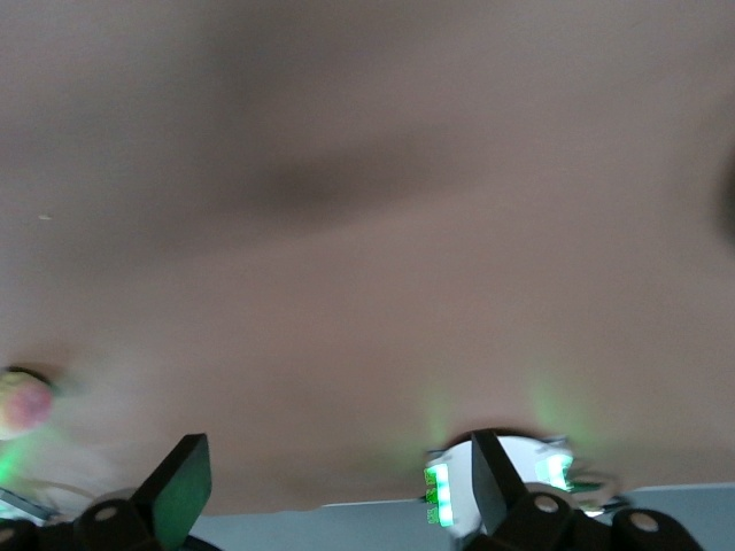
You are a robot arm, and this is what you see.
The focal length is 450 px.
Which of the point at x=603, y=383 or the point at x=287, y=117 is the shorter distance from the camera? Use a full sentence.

Between the point at x=603, y=383 and the point at x=287, y=117, the one that comes first in depth is the point at x=287, y=117.

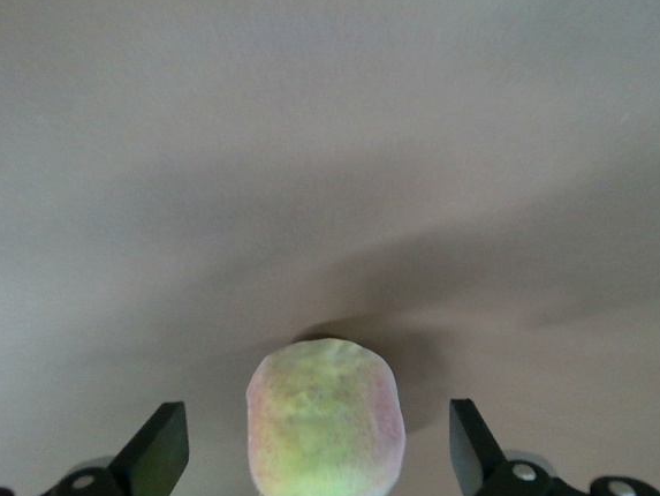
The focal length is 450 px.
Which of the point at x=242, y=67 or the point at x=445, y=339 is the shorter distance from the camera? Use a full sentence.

Between the point at x=242, y=67 and the point at x=445, y=339, the one that comes first in depth is the point at x=242, y=67.

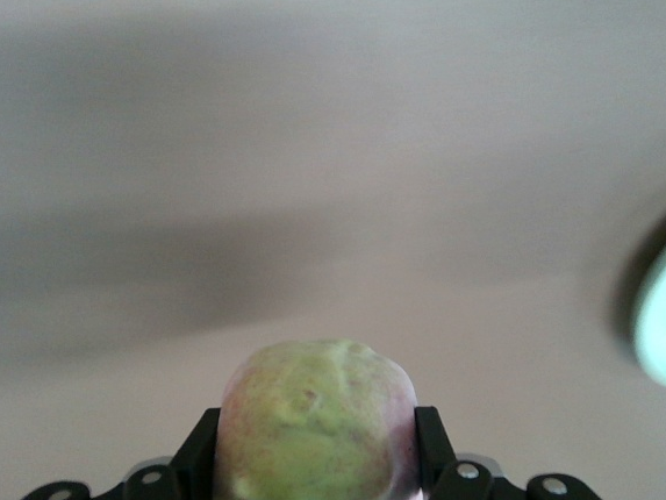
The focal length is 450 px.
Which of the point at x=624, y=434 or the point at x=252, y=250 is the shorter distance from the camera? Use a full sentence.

Between the point at x=624, y=434 and the point at x=252, y=250, the one that comes first in depth is the point at x=252, y=250.

